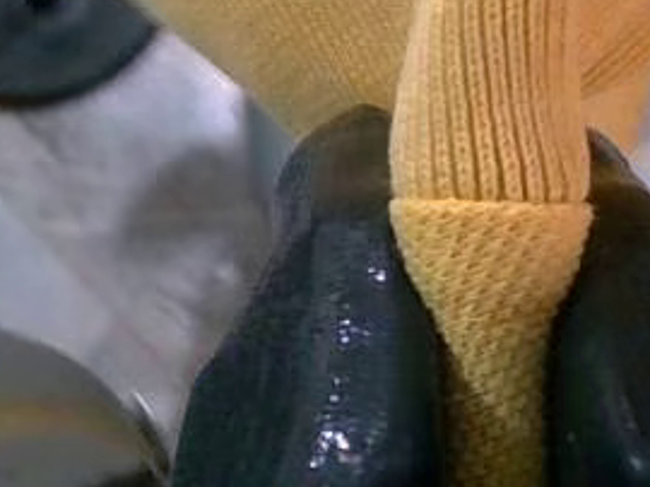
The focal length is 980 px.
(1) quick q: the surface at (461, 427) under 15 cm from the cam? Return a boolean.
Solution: true
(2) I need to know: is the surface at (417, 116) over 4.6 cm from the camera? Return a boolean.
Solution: true
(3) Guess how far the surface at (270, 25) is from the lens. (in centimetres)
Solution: 10.8 cm
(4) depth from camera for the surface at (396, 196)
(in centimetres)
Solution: 6.7 cm
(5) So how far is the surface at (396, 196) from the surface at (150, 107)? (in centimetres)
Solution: 106.4 cm
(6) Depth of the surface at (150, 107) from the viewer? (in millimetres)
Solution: 1101 mm
